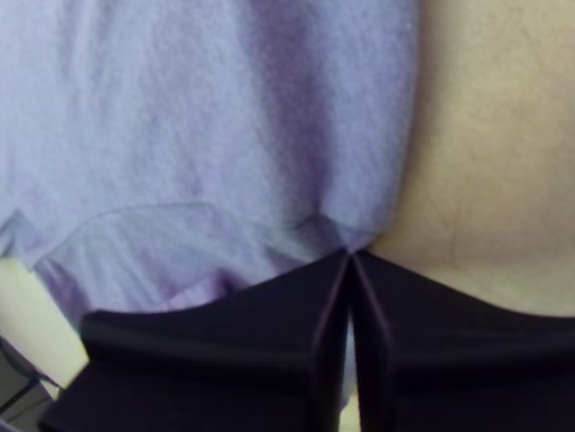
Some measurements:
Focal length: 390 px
Who is nearer to the camera, the point at (137,222) or the point at (430,208)?

The point at (430,208) is closest.

Depth of the point at (472,69) from the viewer? (in mm) Roughly is fine.

Approximately 78 millimeters.

I need to know which is nearer the camera, the point at (49,318) or the point at (188,153).

Should be the point at (188,153).

Is the point at (482,221) at less than 42 millimeters from the camera?

no

Straight-line distance, the point at (188,153) to the point at (137,222)? (in mm) Roughly is fine.

Straight line: 46 millimeters.

Straight-line distance, the point at (482,221) to the point at (472,69)? (in mm) Roughly is fine.

Roughly 40 millimeters.

